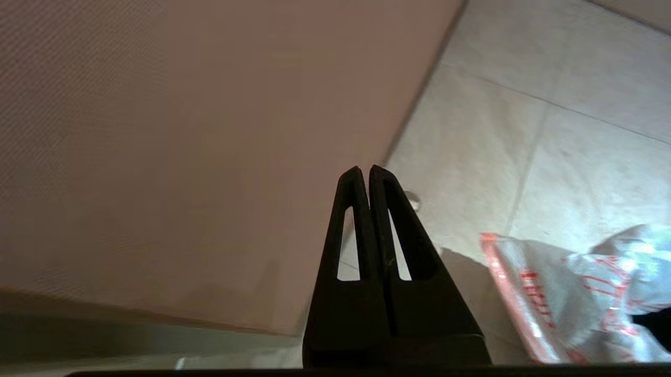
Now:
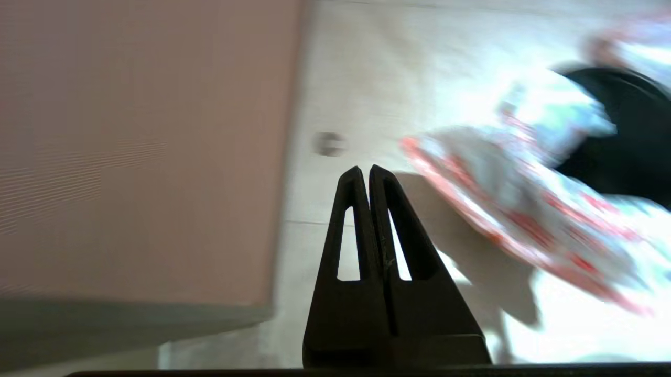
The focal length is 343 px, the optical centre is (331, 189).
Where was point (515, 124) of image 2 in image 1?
[614, 271]
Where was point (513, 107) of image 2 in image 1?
[619, 251]
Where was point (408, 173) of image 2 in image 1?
[475, 262]
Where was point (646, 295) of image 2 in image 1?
out of view
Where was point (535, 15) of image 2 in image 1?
[668, 145]
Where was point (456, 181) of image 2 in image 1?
[527, 299]
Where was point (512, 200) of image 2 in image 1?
[584, 346]
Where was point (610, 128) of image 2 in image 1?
out of view
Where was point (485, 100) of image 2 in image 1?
[580, 216]
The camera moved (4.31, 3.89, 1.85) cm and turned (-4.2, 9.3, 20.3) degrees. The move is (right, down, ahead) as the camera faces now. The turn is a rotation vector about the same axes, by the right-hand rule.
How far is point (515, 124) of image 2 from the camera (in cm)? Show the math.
Same point in image 1: (614, 271)
Lens distortion: too large to triangulate
Depth by eye ≈ 44.1 cm
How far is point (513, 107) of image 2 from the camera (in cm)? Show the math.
Same point in image 1: (619, 251)
Lens distortion: small
Without the rotation = (619, 251) rotated by (4.2, -9.3, -20.3) degrees = (535, 138)
Shift in y = 138 - 107 = 31 px
Pixels from centre = 138 - 189 = -51 px
Depth = (focal length * move down - pixels from centre * move ahead) / shift = (343 * 3.89 - (-51) * 1.85) / 31 = (1334.27 - (-94.35)) / 31 = 1428.62 / 31 = 46.1 cm
